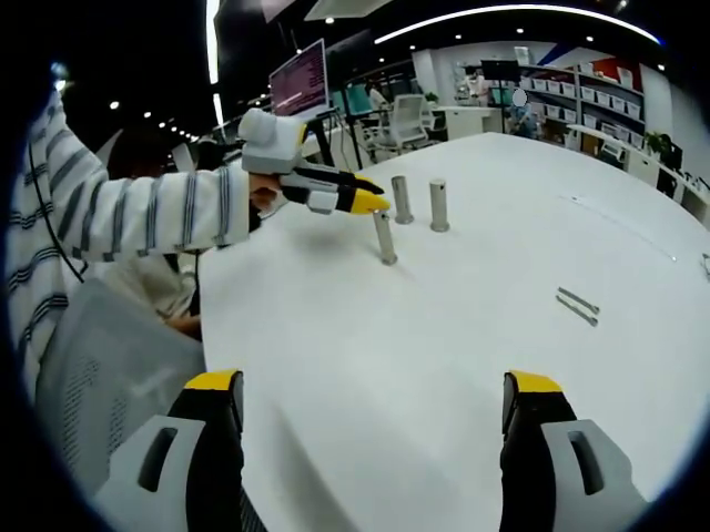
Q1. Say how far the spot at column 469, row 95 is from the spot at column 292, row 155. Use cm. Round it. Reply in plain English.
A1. 478 centimeters

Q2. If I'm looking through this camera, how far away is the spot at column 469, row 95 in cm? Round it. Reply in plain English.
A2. 318 centimeters from the camera.

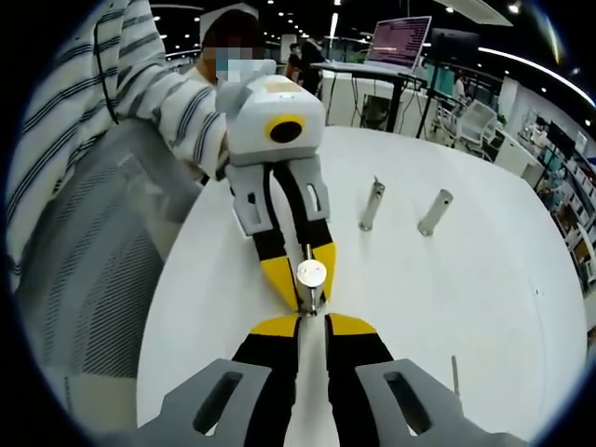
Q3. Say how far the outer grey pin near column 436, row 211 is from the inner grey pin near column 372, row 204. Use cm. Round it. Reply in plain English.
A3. 9 centimeters

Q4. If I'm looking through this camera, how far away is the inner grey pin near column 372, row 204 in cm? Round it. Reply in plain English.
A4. 20 centimeters from the camera.

